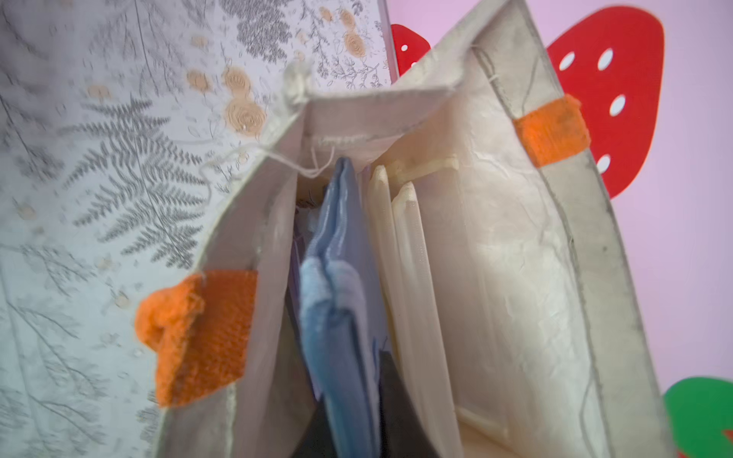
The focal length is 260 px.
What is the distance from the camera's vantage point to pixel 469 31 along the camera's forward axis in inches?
5.17

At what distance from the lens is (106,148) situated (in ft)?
0.729

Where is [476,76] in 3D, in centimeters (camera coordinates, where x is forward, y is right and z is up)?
(15.1, 6.8, 8.1)

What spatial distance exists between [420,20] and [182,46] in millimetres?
355

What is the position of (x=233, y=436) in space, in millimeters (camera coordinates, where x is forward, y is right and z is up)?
(97, -49, -75)

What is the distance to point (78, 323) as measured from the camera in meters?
0.196

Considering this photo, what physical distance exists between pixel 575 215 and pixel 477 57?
0.411 ft

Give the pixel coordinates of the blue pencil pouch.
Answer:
[337,317]

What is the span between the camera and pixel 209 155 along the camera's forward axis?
10.42 inches

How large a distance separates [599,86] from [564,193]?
0.157 meters

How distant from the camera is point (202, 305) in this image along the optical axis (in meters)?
0.074

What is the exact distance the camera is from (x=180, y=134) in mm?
254

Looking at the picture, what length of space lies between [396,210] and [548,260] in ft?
0.429

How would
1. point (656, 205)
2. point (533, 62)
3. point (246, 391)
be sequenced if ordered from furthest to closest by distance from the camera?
point (656, 205) → point (533, 62) → point (246, 391)

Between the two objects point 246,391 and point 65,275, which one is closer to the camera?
point 246,391

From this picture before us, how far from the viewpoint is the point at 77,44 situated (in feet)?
0.734

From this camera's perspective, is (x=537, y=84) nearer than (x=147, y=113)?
Yes

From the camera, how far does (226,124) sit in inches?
11.01
